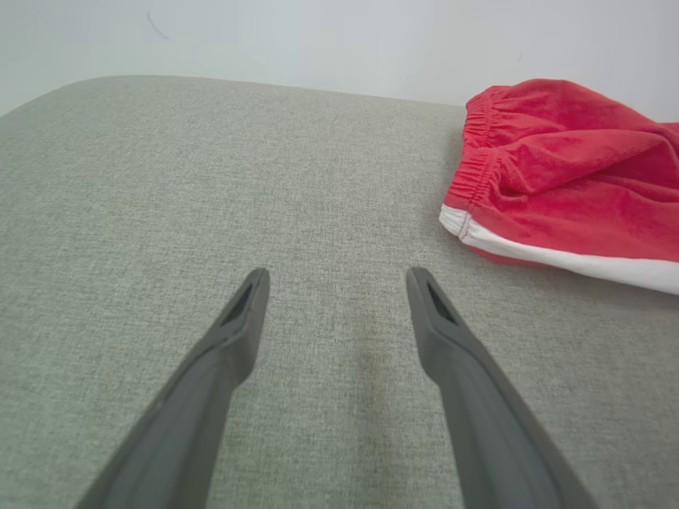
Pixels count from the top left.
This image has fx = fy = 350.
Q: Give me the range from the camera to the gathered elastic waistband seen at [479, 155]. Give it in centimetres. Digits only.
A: 17.1
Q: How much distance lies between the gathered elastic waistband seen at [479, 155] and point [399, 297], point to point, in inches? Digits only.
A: 3.2
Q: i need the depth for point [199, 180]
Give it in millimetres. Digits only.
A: 205
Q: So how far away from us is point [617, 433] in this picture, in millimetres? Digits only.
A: 131
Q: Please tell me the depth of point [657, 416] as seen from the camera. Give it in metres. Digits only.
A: 0.137
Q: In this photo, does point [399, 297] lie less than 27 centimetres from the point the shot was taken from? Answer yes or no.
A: Yes.
